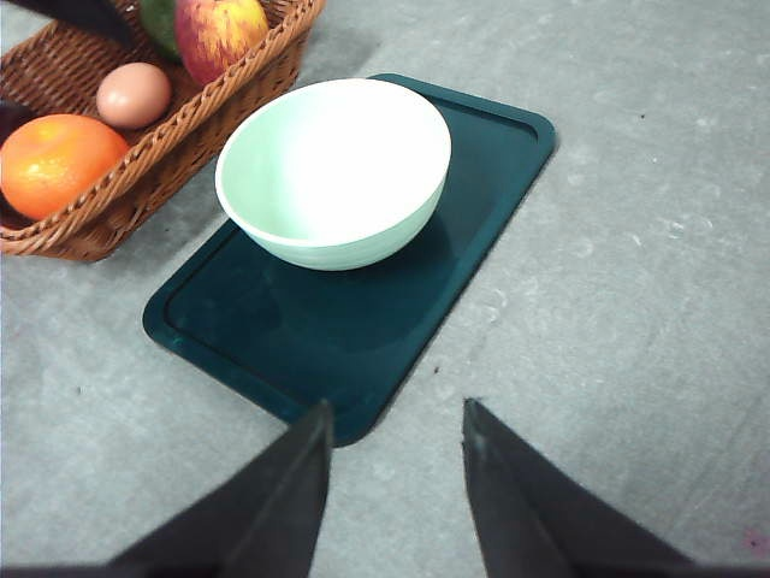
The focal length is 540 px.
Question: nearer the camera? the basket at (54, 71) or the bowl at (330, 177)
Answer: the bowl

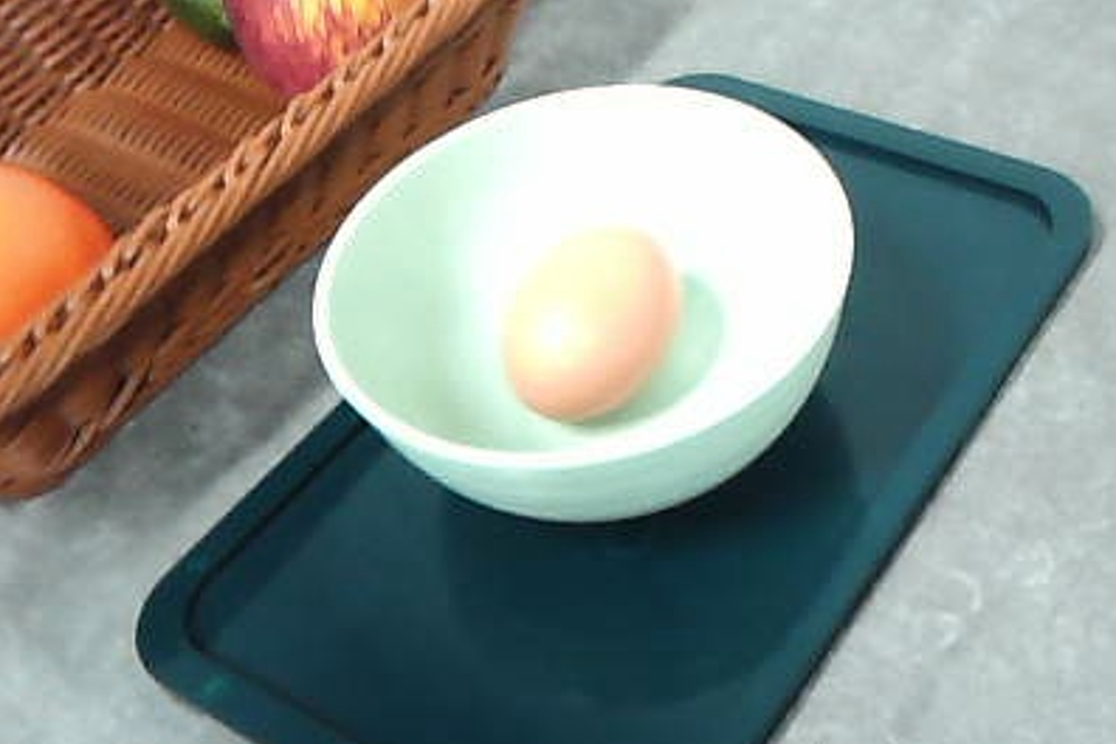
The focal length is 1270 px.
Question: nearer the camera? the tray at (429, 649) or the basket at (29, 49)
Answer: the tray

